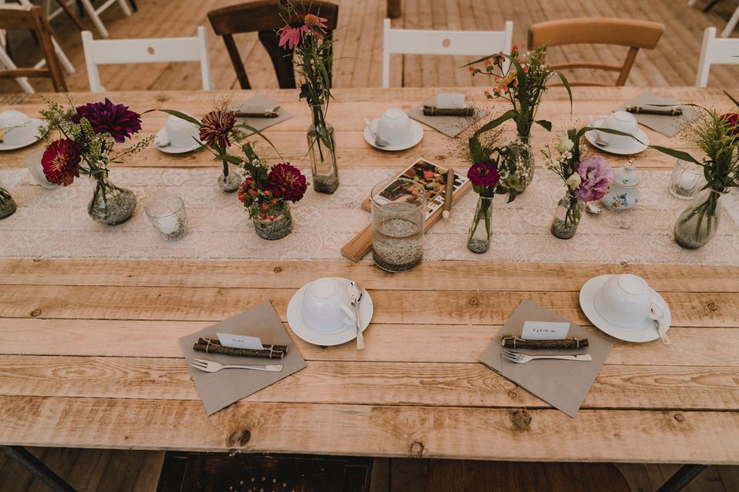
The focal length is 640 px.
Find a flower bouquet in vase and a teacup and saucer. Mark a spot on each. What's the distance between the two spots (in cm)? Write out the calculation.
Flower bouquet in vase: pixel (521, 98), depth ≈ 114.4 cm
Teacup and saucer: pixel (624, 307), depth ≈ 103.8 cm
Offset across the image ≈ 38.9 cm
Depth offset = 114.4 - 103.8 = 10.6 cm
Distance = sqrt(offset across the image^2 + depth offset^2) = sqrt(38.9^2 + 10.6^2) = 40.3 cm
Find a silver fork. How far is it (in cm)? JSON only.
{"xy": [220, 366], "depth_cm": 103.0}
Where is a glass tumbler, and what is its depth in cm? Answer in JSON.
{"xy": [398, 224], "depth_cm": 113.2}
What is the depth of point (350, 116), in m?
1.57
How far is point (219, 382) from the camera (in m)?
1.01
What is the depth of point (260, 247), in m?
1.23
